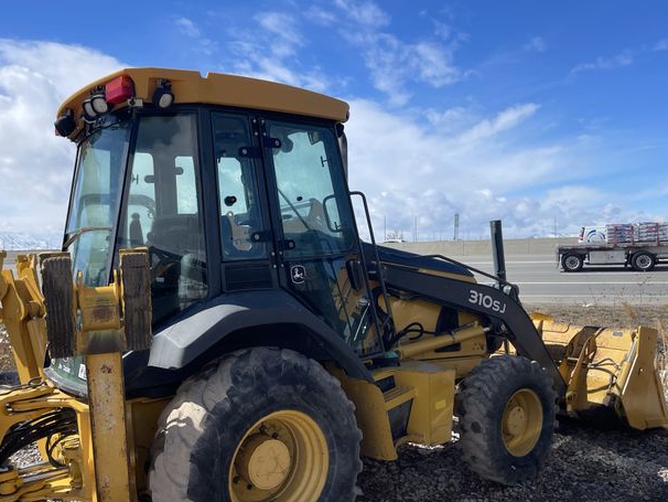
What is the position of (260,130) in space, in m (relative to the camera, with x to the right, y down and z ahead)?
(-0.43, -0.71, 3.61)

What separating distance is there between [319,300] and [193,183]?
41.8 inches

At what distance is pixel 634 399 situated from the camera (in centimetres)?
549

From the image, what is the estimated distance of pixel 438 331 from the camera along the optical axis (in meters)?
4.93

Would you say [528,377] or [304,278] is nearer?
[304,278]

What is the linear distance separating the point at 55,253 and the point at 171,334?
0.65 meters

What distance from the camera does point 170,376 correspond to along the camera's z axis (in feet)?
10.5

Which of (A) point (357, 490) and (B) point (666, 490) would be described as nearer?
(A) point (357, 490)

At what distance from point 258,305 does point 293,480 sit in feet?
3.29

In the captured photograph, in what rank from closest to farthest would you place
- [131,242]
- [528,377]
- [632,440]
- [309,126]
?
[131,242]
[309,126]
[528,377]
[632,440]

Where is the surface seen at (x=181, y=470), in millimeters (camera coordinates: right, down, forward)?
(-699, 1004, 2743)

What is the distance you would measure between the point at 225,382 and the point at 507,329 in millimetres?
3044

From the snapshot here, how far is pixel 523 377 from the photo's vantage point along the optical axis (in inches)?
180

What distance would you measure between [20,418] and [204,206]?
148 cm

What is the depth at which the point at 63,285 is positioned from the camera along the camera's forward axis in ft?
8.58

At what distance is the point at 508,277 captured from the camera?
22.6m

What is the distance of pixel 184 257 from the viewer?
3.31 m

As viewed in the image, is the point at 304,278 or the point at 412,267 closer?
the point at 304,278

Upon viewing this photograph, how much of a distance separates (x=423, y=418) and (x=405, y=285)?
1.03 m

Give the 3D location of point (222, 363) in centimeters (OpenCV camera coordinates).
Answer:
(-56, 56, 303)

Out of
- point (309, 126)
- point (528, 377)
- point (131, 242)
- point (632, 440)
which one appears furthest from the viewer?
point (632, 440)

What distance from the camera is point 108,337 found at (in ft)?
8.93

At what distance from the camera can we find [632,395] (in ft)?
18.0
